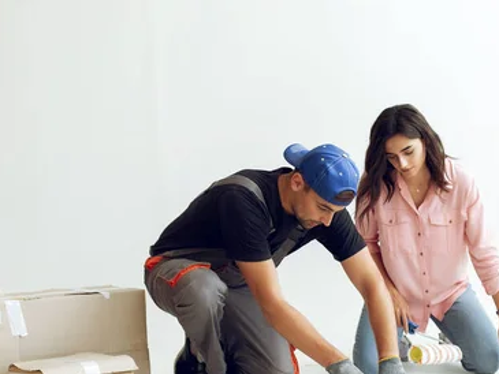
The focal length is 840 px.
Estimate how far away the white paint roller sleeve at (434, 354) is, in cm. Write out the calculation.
Endpoints: (408, 355), (461, 354)
Physical size ≈ 21.9 cm
Size in the image = √((461 - 408)² + (355 - 354)²) = 53 px
Depth = focal length · physical size / size in the image = 840 · 21.9 / 53 = 347.1 cm
